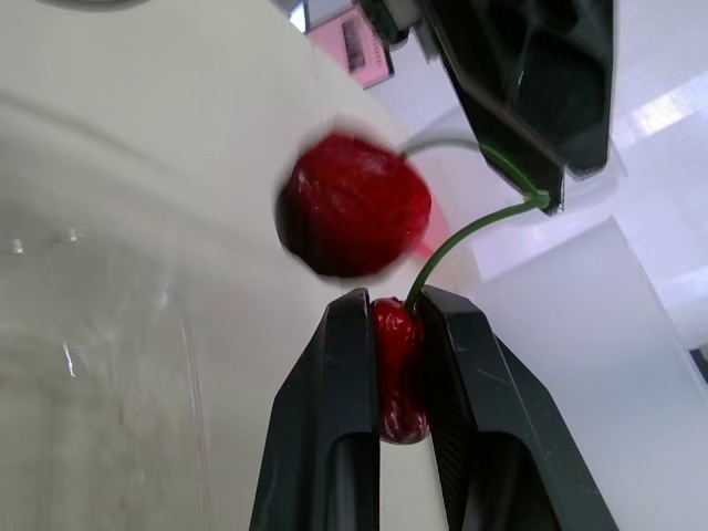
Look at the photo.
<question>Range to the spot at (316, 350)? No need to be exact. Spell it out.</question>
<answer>Seven centimetres.</answer>
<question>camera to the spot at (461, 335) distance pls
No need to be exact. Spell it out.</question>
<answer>Seven centimetres.</answer>
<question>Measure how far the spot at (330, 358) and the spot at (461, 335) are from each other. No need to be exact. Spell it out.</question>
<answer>Two centimetres.</answer>
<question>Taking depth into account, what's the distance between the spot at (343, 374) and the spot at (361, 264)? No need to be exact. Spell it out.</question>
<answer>Three centimetres.</answer>
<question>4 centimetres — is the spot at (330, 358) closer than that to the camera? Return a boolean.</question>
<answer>False</answer>
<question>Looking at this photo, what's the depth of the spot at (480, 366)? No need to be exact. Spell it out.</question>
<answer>Six centimetres.</answer>
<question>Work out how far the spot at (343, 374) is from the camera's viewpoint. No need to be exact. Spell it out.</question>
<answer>Six centimetres.</answer>
